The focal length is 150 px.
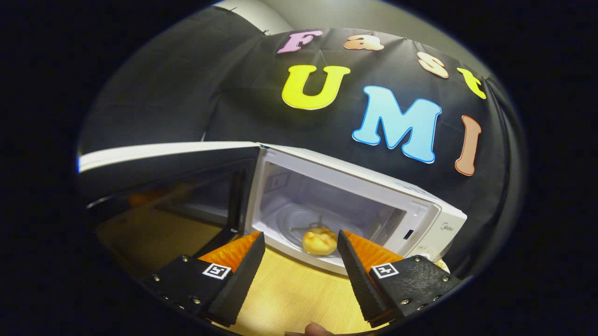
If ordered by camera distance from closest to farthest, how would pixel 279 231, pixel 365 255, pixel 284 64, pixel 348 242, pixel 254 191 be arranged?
pixel 365 255 < pixel 348 242 < pixel 254 191 < pixel 279 231 < pixel 284 64

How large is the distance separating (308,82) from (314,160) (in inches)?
23.65

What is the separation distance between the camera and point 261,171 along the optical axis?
269 millimetres

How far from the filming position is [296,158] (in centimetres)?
23.0

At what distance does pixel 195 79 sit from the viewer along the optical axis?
21.48 inches

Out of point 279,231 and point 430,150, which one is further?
point 430,150

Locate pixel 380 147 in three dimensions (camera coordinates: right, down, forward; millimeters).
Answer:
(287, -112, 506)

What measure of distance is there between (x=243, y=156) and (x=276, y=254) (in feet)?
0.82

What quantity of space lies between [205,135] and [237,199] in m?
0.84

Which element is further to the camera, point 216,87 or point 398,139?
point 216,87

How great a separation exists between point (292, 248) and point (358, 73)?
77.4cm

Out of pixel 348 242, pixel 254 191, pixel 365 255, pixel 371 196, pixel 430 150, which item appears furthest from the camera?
pixel 430 150

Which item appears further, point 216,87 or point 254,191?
point 216,87

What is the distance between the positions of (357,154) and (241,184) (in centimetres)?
44.0

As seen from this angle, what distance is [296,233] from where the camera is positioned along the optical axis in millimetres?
337

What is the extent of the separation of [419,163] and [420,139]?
10.3 centimetres

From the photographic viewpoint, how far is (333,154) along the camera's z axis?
0.58 m

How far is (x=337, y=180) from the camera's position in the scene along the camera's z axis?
0.686ft

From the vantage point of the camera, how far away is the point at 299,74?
1.980ft

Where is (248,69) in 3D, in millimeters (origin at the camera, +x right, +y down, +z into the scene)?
(-340, -748, 693)

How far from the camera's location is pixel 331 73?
55.0 cm

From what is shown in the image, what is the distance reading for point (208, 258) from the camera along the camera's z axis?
0.08 meters

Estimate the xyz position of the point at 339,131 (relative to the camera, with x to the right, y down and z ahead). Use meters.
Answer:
(0.141, -0.189, 0.565)
